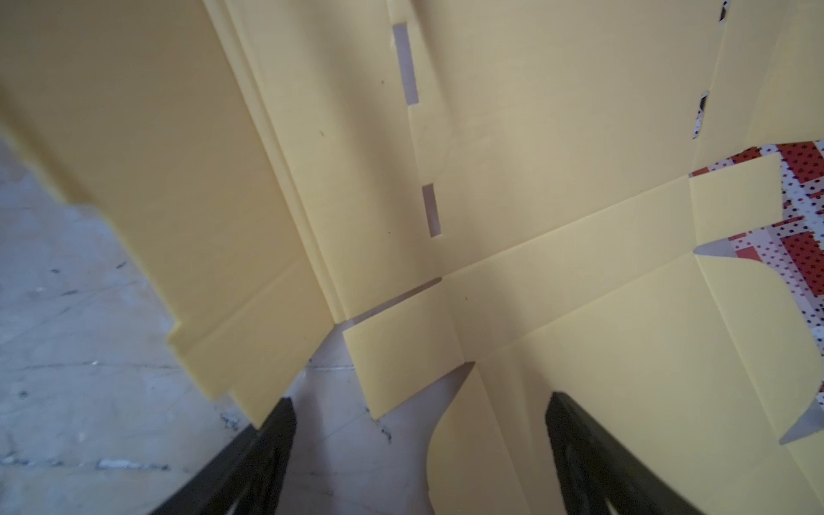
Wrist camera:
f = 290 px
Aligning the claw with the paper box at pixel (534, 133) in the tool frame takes 4.8 cm right and 7.5 cm up.
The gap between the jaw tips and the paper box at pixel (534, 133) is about 10.7 cm.
